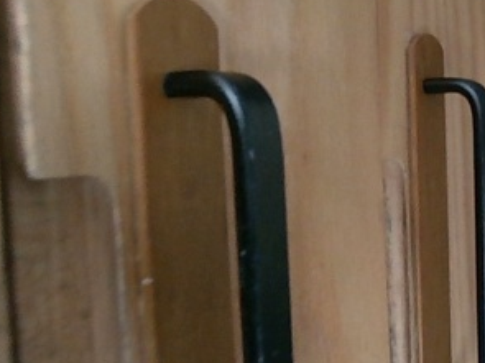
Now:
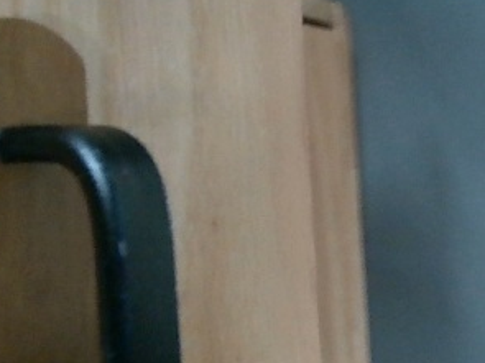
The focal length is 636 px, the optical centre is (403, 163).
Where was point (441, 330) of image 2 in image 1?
out of view
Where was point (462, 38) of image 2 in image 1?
out of view
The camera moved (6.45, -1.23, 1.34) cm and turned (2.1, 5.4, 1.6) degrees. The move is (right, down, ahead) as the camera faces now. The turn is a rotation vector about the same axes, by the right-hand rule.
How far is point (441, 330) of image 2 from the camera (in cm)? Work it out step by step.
Same point in image 1: out of view, so can't triangulate
Depth ≈ 38.3 cm
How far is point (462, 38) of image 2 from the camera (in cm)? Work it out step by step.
Same point in image 1: out of view, so can't triangulate
Depth ≈ 36.5 cm
